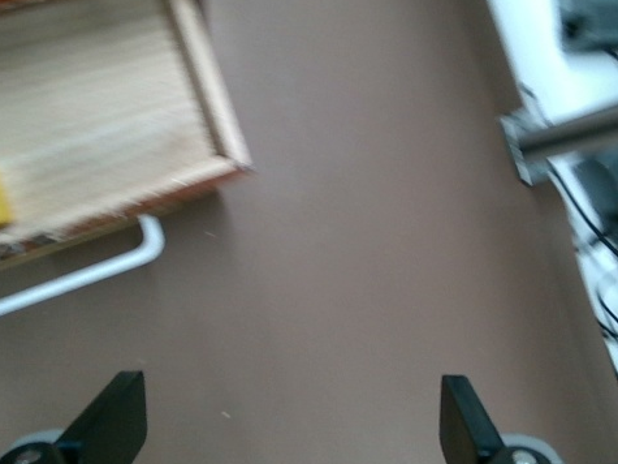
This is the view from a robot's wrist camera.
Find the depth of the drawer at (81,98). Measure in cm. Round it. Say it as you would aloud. Thirty-nine centimetres
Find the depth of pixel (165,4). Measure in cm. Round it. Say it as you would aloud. Forty centimetres
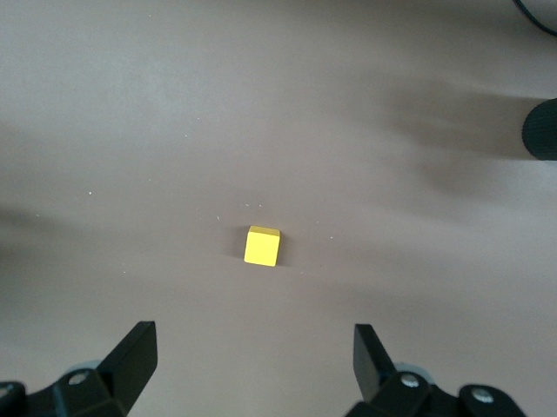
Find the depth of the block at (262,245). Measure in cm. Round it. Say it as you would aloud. Fifty-two centimetres
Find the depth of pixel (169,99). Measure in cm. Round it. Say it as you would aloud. Fifty-four centimetres
